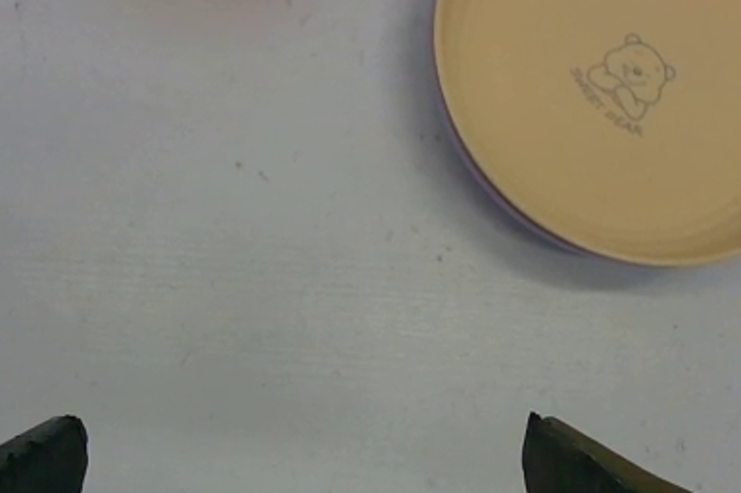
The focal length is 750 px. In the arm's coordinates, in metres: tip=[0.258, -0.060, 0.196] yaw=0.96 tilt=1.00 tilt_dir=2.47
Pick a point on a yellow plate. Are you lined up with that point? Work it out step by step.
Yellow plate: pixel (644, 37)
Spot straight below the gripper: (269, 466)
Offset right in the picture: about 0.176 m
Offset up in the picture: about 0.206 m
Picture right, in the arm's axes = (cos(yaw), sin(yaw)) = (cos(0.96), sin(0.96)) = (0.574, 0.819)
Picture up, in the arm's axes = (-sin(yaw), cos(yaw)) = (-0.819, 0.574)
Move = offset right * picture right + offset up * picture up = 0.176 * (0.574, 0.819) + 0.206 * (-0.819, 0.574) = (-0.068, 0.262) m
Goal = tip + move = (0.258, -0.060) + (-0.068, 0.262) = (0.190, 0.202) m
Length of the move = sqrt((-0.068)^2 + 0.262^2) = 0.271 m
Lined up (within 0.02 m)? 0.271 >= 0.02, so no
